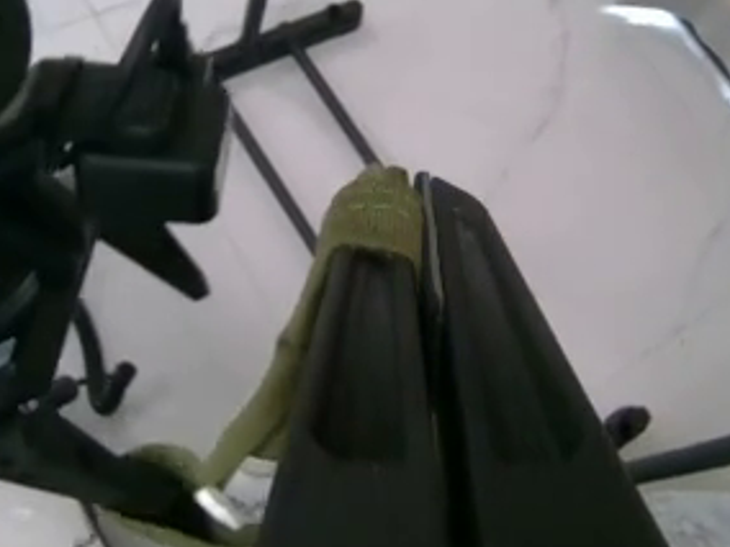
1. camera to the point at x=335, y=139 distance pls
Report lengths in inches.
47.3 in
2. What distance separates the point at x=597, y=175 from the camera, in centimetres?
131.0 cm
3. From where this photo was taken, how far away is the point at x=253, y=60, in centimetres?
118.7 cm
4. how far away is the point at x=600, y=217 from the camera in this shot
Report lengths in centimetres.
128.4 cm
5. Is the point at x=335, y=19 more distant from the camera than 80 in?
no
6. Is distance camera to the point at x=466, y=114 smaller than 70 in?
yes
